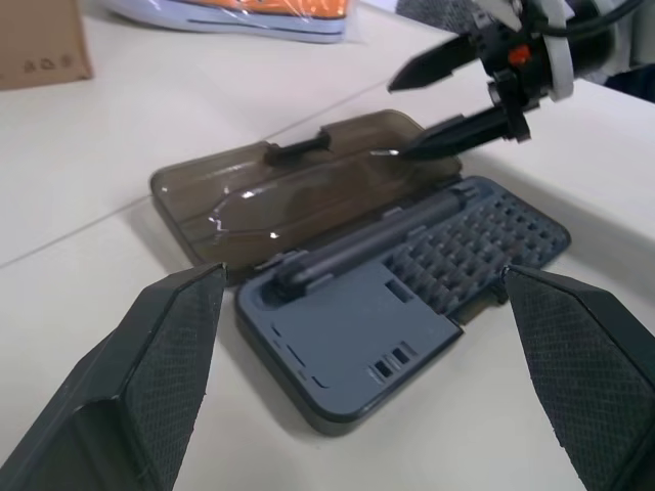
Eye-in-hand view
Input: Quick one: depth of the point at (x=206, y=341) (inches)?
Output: I'd estimate 3.3 inches.
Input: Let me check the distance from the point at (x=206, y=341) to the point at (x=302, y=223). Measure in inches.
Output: Somewhere around 5.8 inches.
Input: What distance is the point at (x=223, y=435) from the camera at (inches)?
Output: Depth: 5.8 inches.
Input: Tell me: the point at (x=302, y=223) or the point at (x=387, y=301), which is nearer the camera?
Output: It's the point at (x=387, y=301).
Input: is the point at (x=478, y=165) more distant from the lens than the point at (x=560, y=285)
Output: yes
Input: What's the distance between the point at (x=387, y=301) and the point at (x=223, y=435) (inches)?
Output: Estimated: 3.5 inches.
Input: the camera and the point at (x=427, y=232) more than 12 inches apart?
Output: no
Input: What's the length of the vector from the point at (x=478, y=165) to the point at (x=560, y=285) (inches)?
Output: It's about 10.4 inches.
